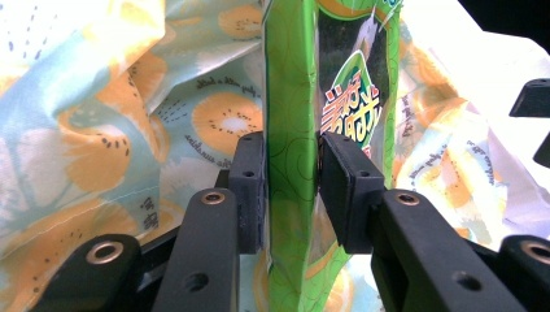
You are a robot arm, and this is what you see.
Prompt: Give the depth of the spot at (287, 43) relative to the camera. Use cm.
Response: Roughly 8.2 cm from the viewpoint.

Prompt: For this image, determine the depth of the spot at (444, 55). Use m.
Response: 0.344 m or so.

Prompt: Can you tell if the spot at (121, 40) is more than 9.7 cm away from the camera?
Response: No.

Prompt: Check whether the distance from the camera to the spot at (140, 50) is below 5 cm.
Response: No.

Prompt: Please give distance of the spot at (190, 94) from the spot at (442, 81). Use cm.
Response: Close to 15.8 cm.

